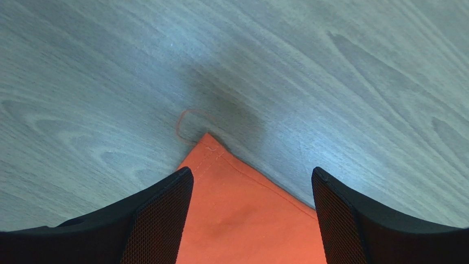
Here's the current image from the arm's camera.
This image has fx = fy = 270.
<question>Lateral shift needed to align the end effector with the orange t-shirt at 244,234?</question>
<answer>left 9 millimetres</answer>
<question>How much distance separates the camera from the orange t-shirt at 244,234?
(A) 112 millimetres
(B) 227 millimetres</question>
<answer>(B)</answer>
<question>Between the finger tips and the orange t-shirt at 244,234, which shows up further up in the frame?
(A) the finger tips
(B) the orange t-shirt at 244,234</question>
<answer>(A)</answer>
